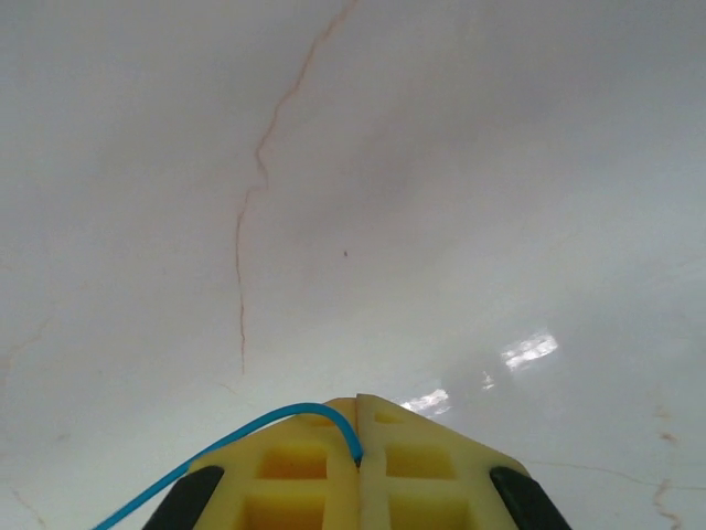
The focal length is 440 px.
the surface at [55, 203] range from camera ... 166 mm
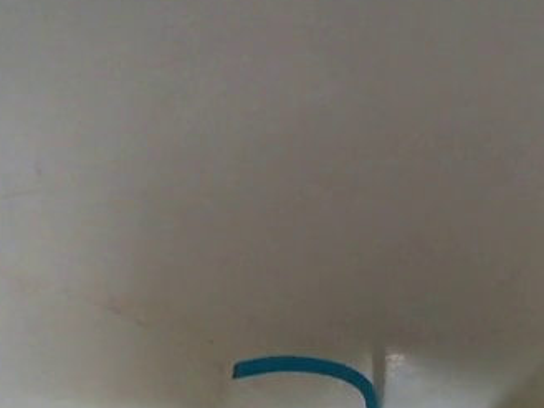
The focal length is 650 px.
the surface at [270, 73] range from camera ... 77 mm
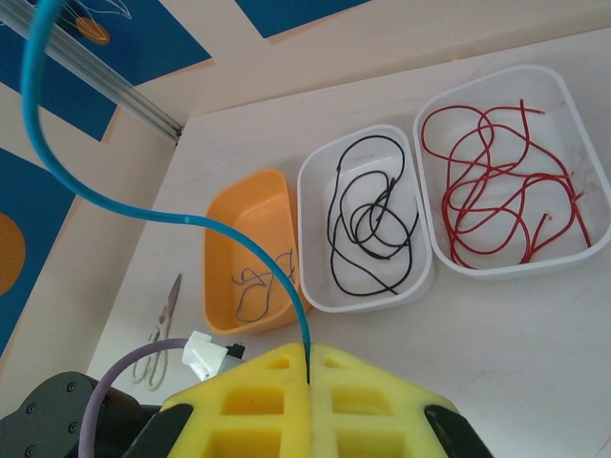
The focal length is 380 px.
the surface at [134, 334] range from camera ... 693 mm
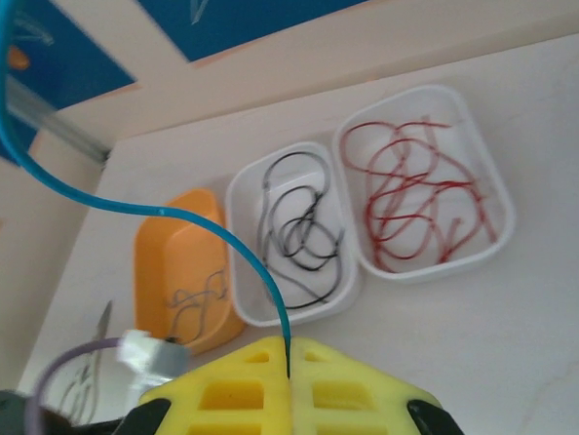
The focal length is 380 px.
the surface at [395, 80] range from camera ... 600 mm
